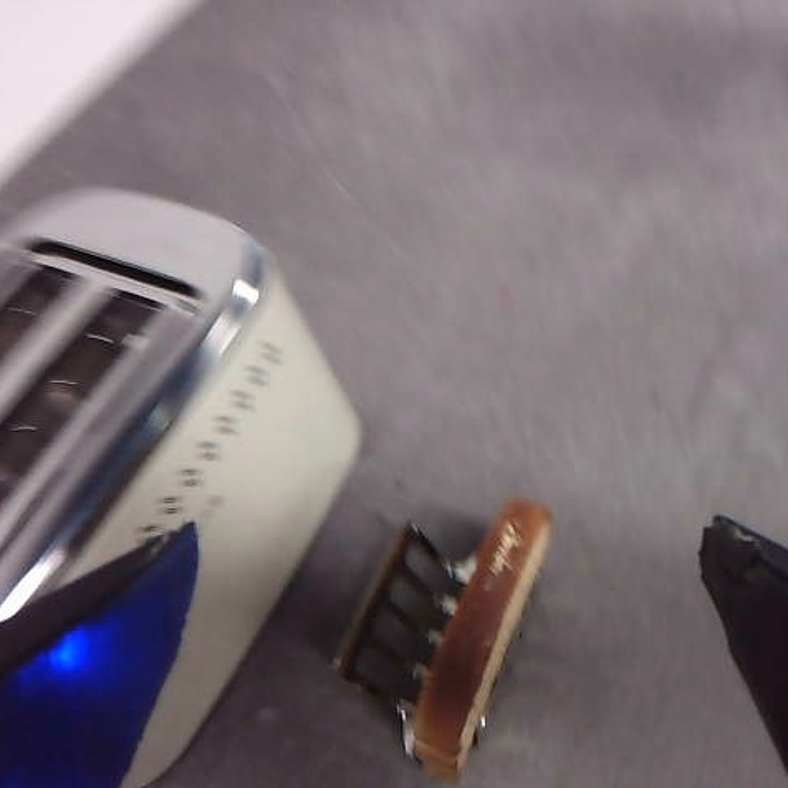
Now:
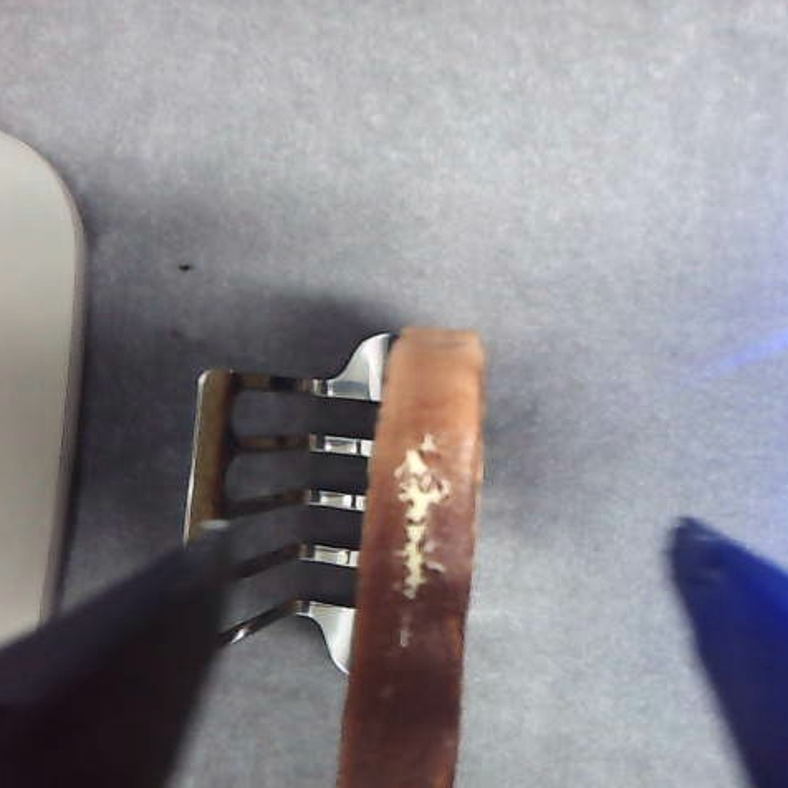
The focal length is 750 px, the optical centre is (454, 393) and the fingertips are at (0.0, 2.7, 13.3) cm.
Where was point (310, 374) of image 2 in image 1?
[449, 552]
